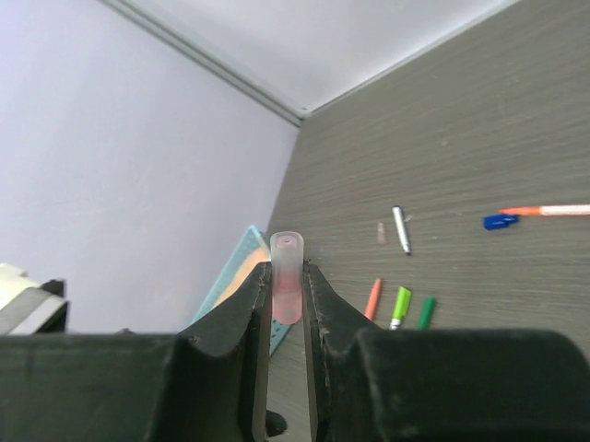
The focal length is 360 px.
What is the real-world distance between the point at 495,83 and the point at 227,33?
573 millimetres

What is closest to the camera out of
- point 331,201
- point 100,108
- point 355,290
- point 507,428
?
point 507,428

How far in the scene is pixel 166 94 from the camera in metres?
0.829

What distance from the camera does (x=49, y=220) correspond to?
0.698m

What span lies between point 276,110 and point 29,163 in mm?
575

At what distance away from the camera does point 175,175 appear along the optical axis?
0.831 metres

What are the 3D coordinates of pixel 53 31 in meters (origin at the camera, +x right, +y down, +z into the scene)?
(-0.474, -0.389, 0.719)

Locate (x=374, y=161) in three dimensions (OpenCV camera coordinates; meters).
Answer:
(0.148, -0.111, 0.633)

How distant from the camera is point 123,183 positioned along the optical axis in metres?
0.771

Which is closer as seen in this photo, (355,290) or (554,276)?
(554,276)

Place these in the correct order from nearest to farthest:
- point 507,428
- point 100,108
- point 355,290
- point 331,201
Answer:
point 507,428 → point 355,290 → point 331,201 → point 100,108

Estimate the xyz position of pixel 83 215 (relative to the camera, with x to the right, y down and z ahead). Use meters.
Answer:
(-0.419, -0.021, 0.729)

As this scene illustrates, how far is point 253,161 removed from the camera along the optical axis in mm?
937

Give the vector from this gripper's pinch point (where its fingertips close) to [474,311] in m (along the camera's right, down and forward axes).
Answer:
(0.199, 0.075, 0.235)

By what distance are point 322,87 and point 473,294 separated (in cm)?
64.4

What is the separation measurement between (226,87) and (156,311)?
56.6cm

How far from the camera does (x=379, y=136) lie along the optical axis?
65.3cm

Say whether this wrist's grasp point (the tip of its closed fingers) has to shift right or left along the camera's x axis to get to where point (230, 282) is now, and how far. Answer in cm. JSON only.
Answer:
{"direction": "left", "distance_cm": 12.7}

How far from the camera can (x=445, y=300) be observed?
1.368ft

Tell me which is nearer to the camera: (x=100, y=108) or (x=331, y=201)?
(x=331, y=201)

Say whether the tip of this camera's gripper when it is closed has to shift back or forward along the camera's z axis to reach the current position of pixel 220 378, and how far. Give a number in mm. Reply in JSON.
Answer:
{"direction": "back", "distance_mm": 101}

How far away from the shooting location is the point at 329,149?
78.2 centimetres

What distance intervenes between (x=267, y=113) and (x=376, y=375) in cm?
98.8

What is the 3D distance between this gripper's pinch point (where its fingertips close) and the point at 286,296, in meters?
0.012

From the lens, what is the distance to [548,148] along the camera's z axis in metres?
0.388

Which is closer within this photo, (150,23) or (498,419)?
(498,419)

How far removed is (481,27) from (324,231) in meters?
0.409
